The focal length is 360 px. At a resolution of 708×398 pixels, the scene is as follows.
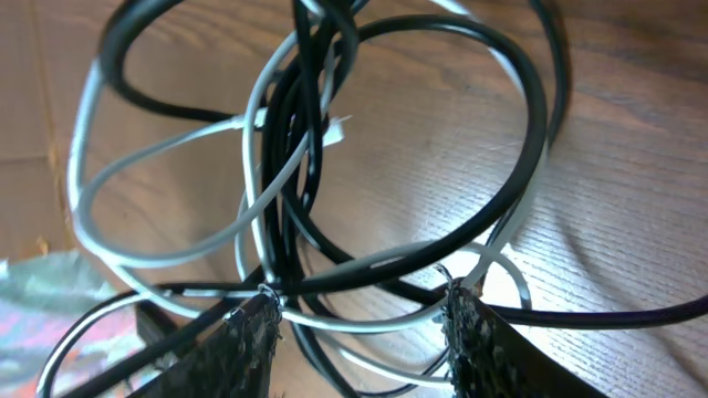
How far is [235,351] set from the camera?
0.074 meters

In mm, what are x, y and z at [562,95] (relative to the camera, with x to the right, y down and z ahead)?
(103, -50, 173)

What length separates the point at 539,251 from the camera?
195 millimetres

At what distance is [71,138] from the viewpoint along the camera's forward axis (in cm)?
63.0

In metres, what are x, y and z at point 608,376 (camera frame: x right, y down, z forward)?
(0.135, 0.094, 0.186)

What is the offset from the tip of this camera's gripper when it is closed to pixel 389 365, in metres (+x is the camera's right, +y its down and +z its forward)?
(0.031, 0.096, 0.183)

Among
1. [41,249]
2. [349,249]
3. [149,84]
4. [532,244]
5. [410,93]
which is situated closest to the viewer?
[532,244]

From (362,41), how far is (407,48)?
0.030 m

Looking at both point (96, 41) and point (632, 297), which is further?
point (96, 41)

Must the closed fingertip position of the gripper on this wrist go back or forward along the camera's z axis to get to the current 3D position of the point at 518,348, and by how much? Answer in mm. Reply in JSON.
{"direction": "back", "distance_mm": 32}

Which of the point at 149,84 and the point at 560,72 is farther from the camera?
the point at 149,84

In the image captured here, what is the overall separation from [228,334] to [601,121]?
18.2 cm

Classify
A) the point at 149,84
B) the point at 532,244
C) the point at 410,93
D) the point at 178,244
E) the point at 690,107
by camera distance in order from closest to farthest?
the point at 690,107 → the point at 532,244 → the point at 410,93 → the point at 149,84 → the point at 178,244

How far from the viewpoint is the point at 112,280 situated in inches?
25.80

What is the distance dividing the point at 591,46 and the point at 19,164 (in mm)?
896

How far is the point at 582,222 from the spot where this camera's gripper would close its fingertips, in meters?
0.147

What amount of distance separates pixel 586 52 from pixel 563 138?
0.040 m

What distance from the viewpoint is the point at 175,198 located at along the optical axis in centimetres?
43.8

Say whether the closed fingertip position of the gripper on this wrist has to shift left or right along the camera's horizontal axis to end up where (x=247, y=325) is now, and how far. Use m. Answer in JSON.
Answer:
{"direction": "left", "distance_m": 0.023}

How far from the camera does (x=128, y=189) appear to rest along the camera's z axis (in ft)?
1.708

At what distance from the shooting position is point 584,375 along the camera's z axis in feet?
0.638

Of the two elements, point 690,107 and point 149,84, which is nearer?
point 690,107

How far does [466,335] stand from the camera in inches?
2.82

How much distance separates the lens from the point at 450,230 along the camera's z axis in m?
0.225

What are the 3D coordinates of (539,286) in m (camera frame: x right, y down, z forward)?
(0.105, 0.050, 0.199)

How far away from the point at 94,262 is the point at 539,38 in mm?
826

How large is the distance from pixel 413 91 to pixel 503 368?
0.612 ft
